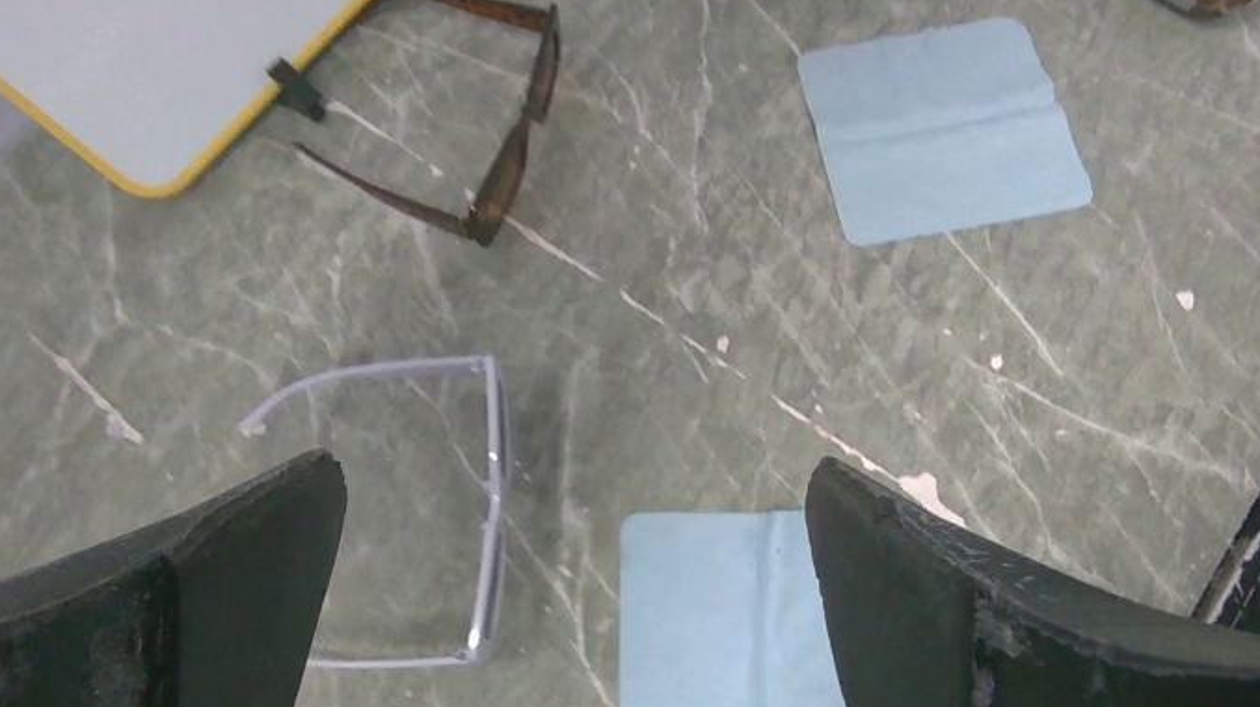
the light-blue cloth near [948, 146] width, estimated - 14 cm
depth of the whiteboard - 43 cm
